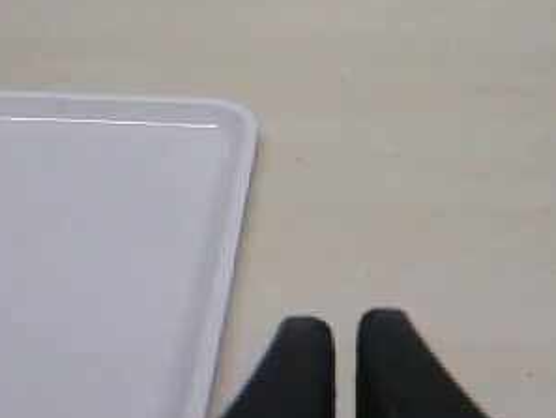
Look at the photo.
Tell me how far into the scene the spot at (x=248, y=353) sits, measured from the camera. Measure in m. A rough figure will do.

Somewhere near 0.36 m.

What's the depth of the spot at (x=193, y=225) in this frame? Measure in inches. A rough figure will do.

The depth is 17 in.

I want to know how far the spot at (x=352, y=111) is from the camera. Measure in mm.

Estimated at 500 mm.

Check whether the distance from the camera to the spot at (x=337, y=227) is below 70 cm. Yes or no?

Yes

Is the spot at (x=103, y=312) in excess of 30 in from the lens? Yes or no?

No

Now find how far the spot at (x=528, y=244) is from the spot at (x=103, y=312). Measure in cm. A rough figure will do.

Approximately 19 cm.

